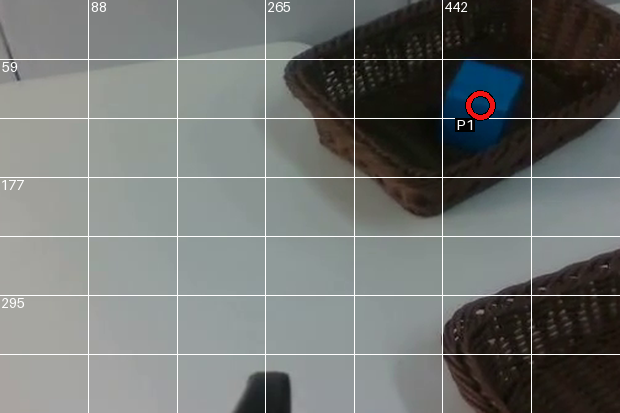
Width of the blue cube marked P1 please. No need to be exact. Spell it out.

five centimetres

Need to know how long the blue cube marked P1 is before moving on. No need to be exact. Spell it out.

seven centimetres

